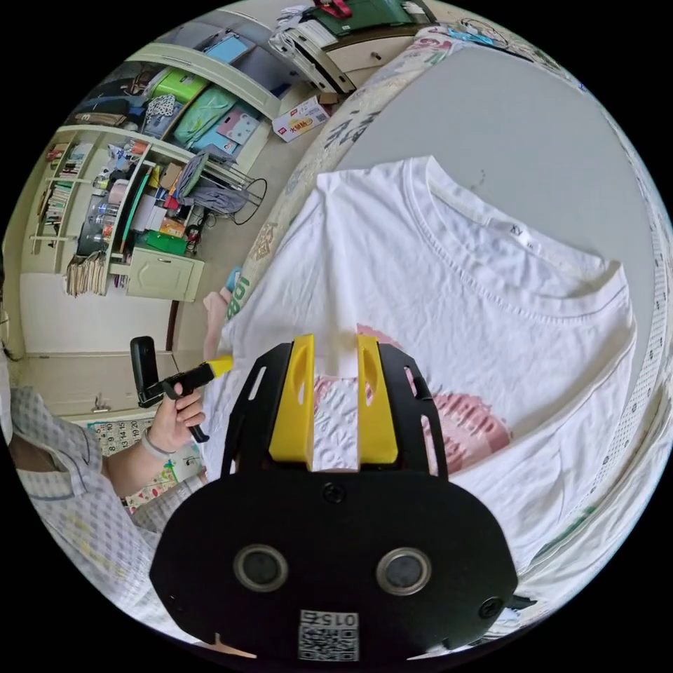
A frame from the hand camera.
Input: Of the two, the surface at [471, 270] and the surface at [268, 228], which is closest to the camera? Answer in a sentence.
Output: The nearer one is the surface at [471, 270].
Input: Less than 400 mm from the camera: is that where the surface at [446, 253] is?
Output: Yep.
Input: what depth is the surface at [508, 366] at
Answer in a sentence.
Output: I'd say 145 mm.
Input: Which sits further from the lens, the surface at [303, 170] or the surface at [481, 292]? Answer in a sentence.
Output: The surface at [303, 170] lies farther out.
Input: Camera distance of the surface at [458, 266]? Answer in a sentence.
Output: I'd estimate 168 mm.
